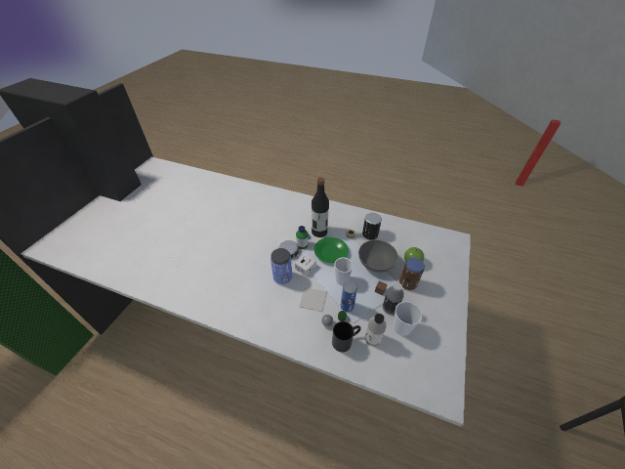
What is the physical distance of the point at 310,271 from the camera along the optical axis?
1.30 m

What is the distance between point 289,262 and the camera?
3.900 ft

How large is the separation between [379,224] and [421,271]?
11.83 inches

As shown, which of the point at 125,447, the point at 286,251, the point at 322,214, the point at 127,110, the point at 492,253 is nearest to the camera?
the point at 286,251

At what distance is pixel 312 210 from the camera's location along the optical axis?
4.435ft

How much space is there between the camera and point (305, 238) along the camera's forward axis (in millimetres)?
1354

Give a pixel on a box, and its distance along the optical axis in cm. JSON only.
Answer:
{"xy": [306, 265], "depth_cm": 128.4}

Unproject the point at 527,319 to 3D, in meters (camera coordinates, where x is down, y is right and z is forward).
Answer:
(0.547, 1.378, 1.992)

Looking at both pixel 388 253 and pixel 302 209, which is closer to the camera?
pixel 388 253

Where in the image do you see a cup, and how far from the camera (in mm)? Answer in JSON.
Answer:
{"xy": [407, 316], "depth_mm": 1129}

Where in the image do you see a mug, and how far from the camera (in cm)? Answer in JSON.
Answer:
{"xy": [344, 333], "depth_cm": 111.3}

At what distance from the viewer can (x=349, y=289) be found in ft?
3.57

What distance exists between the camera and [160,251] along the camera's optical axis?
1.39 m

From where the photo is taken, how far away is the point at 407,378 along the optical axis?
101.2cm

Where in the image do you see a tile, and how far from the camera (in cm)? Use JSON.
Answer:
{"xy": [312, 299], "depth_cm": 121.3}

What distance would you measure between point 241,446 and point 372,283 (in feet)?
3.44

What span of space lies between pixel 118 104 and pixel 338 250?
1376 millimetres

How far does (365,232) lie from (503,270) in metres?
1.46

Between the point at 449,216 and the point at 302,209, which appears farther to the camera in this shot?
the point at 449,216

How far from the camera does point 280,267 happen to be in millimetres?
1177

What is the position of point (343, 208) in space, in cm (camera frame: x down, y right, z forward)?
(-13.2, 15.7, 159.0)
